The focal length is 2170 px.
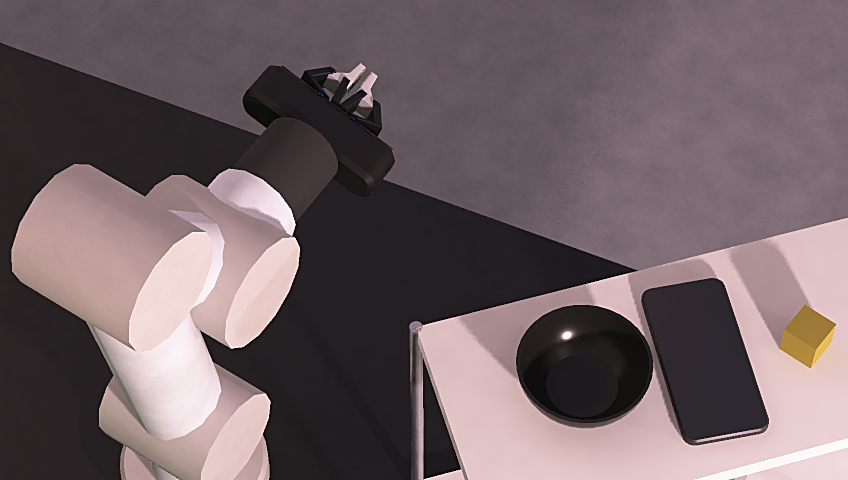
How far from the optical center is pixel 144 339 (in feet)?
5.342

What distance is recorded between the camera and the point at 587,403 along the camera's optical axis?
5.668 ft

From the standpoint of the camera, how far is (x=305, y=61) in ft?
11.398

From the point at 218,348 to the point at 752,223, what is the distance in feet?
4.579

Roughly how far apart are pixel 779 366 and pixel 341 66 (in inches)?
71.20

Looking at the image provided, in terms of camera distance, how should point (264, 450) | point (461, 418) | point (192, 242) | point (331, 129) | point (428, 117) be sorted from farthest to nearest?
point (428, 117)
point (264, 450)
point (331, 129)
point (461, 418)
point (192, 242)

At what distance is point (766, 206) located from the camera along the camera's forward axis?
331.6cm

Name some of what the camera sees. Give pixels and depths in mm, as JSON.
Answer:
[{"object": "bowl", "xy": [584, 366], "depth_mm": 1746}, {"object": "phone", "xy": [704, 362], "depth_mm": 1743}]

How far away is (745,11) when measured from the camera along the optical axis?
3529 millimetres

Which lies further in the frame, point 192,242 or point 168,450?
point 168,450

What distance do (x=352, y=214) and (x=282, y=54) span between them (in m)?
1.335

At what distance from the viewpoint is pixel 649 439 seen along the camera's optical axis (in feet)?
5.623

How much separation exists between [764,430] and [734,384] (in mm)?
45

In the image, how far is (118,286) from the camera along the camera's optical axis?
1.587 metres

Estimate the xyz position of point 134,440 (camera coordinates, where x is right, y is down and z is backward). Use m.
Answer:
(-0.253, 0.175, -1.896)

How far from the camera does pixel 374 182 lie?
184.6 cm

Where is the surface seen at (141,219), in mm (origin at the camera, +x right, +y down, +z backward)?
(-210, -15, -1607)

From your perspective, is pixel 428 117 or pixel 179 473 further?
pixel 428 117
